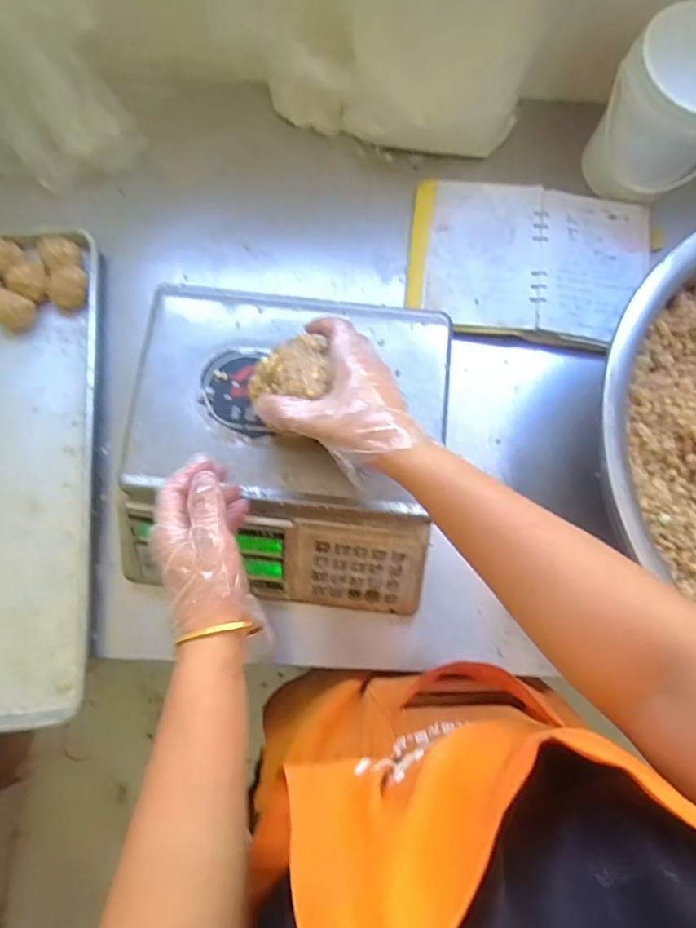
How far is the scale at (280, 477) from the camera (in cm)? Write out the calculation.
Endpoints: (131, 396), (446, 434)
Physical size ≈ 35.1 cm
Size in pixels = √((446 − 131)² + (434 − 396)²) = 317 px
Focal length ≈ 530 px
Depth = focal length × physical size / size in pixels = 530 × 35.1 / 317 = 58.7 cm
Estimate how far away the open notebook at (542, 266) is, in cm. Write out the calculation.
Endpoints: (409, 243), (647, 274)
Physical size ≈ 31.5 cm
Size in pixels = √((647 − 409)² + (274 − 243)²) = 240 px
Depth = focal length × physical size / size in pixels = 530 × 31.5 / 240 = 69.6 cm
